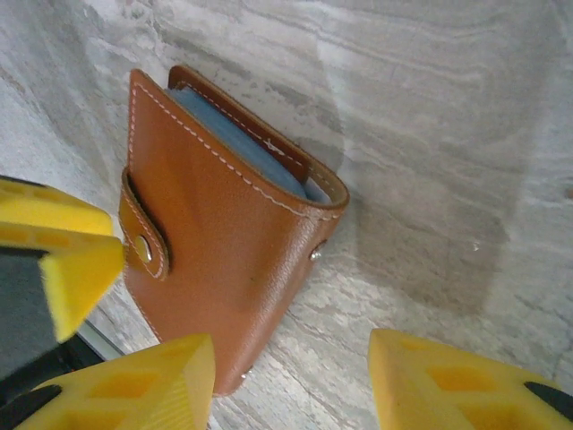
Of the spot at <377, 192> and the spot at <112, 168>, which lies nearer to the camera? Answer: The spot at <377, 192>
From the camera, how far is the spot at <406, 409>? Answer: 6.7 cm
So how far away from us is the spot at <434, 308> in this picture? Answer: 8.8 cm
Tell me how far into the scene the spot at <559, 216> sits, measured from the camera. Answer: 6.5 cm
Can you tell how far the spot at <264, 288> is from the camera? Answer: 9.7 cm
